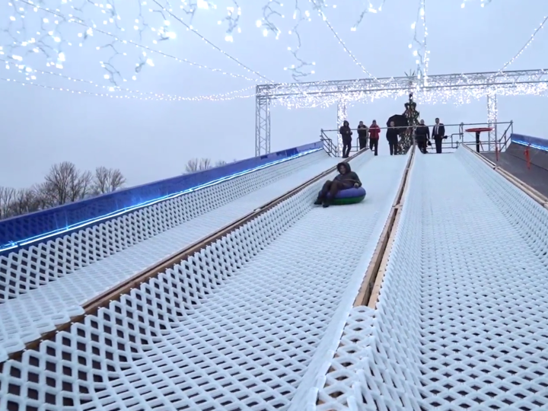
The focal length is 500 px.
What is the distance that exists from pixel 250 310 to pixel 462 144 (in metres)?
13.0

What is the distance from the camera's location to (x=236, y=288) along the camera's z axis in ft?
12.5

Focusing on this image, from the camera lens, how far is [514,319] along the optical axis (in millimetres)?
2927

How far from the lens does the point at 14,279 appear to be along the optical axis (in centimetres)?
385

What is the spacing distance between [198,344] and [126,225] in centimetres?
273

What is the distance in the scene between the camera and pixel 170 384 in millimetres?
2411

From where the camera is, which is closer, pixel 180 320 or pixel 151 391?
pixel 151 391

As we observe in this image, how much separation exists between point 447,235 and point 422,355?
105 inches

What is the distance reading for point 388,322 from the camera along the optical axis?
2551mm

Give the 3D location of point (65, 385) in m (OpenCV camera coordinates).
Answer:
(-0.99, 0.86, 2.39)

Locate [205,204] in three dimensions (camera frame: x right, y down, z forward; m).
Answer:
(-0.94, -0.02, 6.95)

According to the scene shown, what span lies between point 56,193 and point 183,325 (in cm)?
652

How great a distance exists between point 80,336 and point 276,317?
1142 mm

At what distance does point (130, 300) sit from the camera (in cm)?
319

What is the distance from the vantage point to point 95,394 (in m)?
2.38

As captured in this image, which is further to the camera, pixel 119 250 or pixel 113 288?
pixel 119 250

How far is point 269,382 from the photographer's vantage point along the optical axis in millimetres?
2326

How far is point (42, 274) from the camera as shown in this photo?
408 centimetres

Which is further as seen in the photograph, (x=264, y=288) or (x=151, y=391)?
(x=264, y=288)

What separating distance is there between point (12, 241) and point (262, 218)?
2.44m

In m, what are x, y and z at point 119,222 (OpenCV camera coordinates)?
(-1.61, 0.18, 5.24)

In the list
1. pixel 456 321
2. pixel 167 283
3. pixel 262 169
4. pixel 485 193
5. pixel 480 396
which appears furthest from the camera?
pixel 262 169

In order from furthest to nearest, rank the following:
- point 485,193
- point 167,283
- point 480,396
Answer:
point 485,193 > point 167,283 > point 480,396
